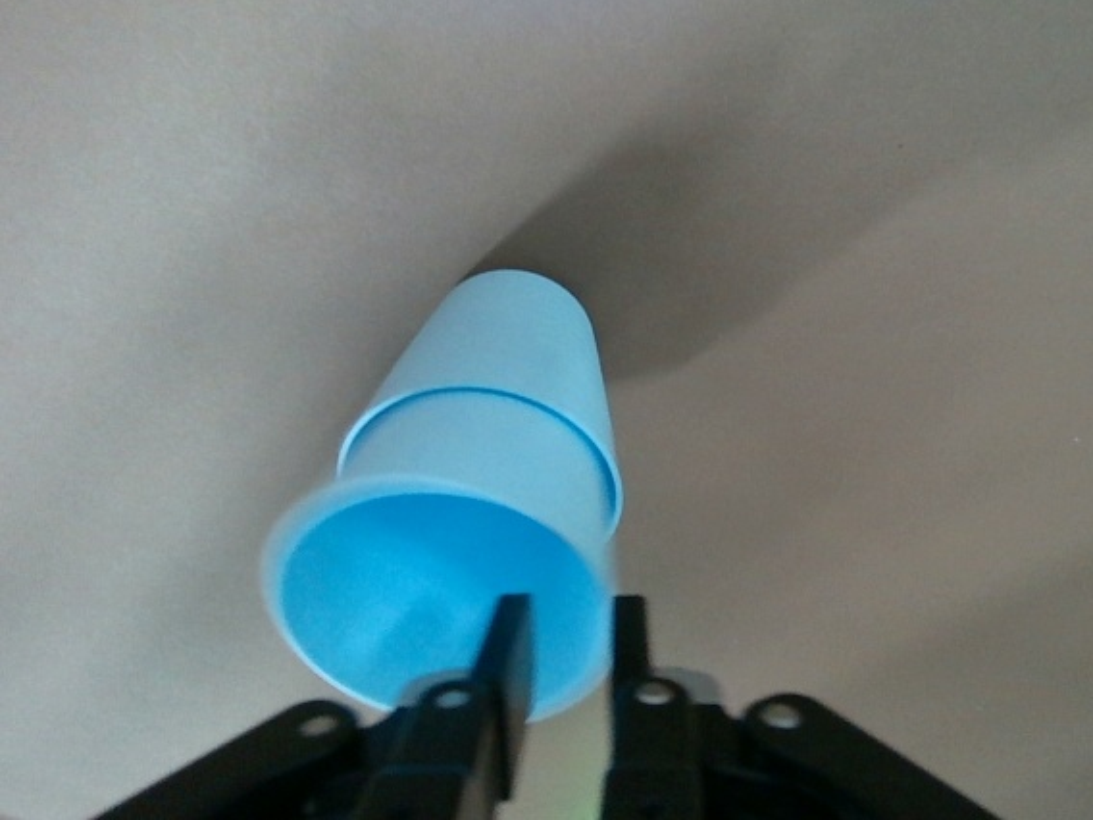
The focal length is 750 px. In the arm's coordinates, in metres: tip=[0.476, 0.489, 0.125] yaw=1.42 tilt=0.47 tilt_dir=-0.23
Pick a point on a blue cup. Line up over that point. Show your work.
Blue cup: pixel (472, 491)
Going straight down, the gripper lands at: (571, 632)
Gap right in the picture: about -0.017 m
Gap up in the picture: about 0.044 m
Picture right, in the arm's axes = (cos(yaw), sin(yaw)) = (cos(1.42), sin(1.42)) = (0.150, 0.989)
Picture up, in the arm's axes = (-sin(yaw), cos(yaw)) = (-0.989, 0.150)
Move = gap right * picture right + gap up * picture up = -0.017 * (0.150, 0.989) + 0.044 * (-0.989, 0.150) = (-0.046, -0.010) m
New position = tip + move = (0.476, 0.489) + (-0.046, -0.010) = (0.430, 0.479) m
Length of the move = sqrt((-0.046)^2 + (-0.010)^2) = 0.047 m
Already lined up (within 0.02 m)? 0.047 >= 0.02, so no
